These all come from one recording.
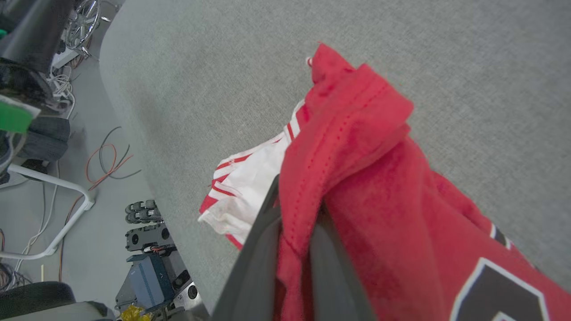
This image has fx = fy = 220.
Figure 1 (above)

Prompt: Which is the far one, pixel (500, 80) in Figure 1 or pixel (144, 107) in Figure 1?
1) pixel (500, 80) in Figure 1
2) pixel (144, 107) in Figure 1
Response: 2

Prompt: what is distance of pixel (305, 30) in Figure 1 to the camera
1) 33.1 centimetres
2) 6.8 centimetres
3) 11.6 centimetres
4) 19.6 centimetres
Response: 4

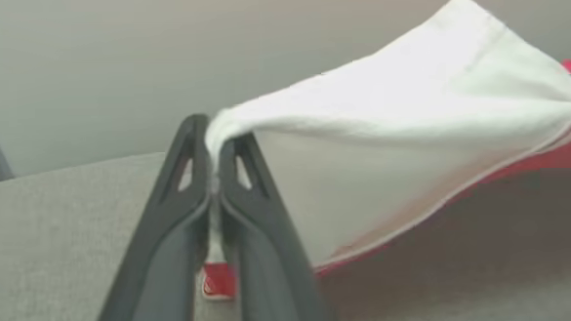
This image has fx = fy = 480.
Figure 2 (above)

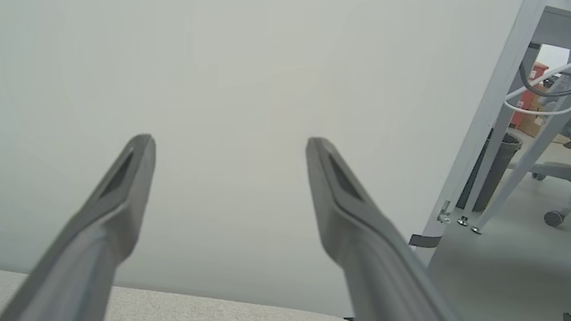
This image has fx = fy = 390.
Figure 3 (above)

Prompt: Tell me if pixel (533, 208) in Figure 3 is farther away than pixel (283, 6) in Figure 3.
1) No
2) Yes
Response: 2

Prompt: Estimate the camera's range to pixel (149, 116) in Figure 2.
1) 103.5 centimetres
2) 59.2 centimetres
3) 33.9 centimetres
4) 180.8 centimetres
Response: 2

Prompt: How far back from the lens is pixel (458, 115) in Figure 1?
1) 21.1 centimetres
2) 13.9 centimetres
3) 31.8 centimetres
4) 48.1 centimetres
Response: 2

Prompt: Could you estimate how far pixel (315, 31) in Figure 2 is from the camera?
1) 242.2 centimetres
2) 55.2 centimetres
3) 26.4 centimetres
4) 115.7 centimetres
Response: 2

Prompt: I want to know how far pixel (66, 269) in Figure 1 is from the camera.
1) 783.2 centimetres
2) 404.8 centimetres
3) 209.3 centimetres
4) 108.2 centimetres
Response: 4

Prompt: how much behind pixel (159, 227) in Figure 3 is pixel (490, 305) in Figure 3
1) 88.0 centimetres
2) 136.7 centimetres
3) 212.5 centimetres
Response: 1

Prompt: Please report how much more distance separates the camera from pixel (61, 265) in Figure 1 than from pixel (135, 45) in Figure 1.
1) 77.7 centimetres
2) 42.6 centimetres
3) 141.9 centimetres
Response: 1

